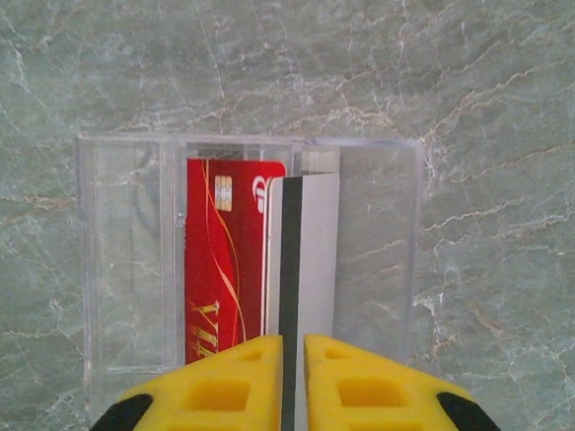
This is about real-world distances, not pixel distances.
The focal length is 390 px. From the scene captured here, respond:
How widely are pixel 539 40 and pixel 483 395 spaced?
0.17 metres

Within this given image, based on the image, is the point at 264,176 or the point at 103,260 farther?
the point at 103,260

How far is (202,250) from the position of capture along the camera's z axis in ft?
0.44

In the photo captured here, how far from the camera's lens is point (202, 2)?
0.502 feet

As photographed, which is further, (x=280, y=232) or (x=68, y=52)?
(x=68, y=52)

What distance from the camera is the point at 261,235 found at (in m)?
0.12

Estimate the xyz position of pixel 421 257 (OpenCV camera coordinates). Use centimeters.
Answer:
(6.1, 1.9, 17.4)

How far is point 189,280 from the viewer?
0.14 meters

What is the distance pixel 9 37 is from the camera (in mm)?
151

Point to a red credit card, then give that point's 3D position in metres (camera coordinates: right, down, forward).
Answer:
(225, 259), at (-0.020, 0.014, 0.127)

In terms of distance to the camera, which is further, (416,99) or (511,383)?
(511,383)

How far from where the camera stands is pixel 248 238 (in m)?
0.12

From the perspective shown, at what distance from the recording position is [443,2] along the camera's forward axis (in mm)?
158

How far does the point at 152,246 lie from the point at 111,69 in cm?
7.4

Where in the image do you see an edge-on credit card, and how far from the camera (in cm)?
(289, 259), 12.2 cm

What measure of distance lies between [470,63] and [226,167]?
117 millimetres

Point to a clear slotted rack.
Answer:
[122, 251]

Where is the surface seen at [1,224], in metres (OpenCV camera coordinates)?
(-0.120, 0.004, 0.162)

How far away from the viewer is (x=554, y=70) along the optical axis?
165 millimetres

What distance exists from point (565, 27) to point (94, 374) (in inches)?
10.13
